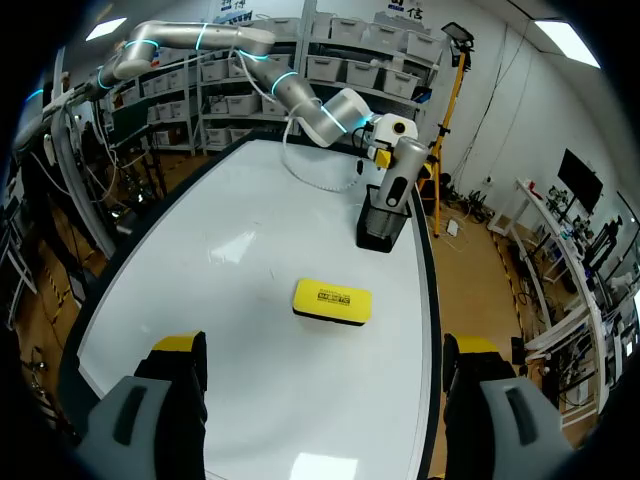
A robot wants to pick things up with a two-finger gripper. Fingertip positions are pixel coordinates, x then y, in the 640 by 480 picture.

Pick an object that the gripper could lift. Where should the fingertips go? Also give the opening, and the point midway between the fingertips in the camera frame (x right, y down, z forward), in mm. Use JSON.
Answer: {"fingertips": [[329, 281], [332, 333]], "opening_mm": 86, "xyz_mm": [9, 90, 301]}

